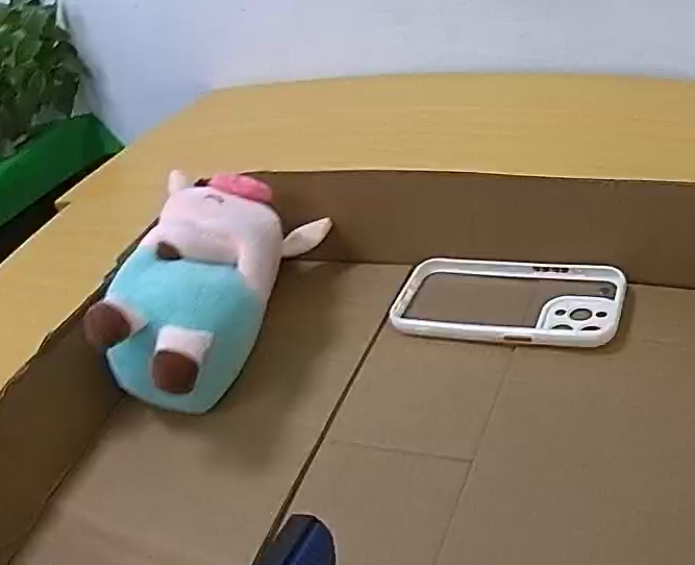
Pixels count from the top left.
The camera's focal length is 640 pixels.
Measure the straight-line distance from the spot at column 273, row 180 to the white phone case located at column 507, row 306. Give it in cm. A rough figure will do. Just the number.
20
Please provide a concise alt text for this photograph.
A plush toy and a phone case lie in a shallow cardboard box on a wooden table.
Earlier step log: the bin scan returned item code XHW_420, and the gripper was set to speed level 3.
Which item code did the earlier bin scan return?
The earlier bin scan returned item code XHW_420.
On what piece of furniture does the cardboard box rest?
On a wooden table.
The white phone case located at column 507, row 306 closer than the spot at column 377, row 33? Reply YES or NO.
YES
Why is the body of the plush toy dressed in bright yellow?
The body of the plush toy is not yellow; it is light turquoise.
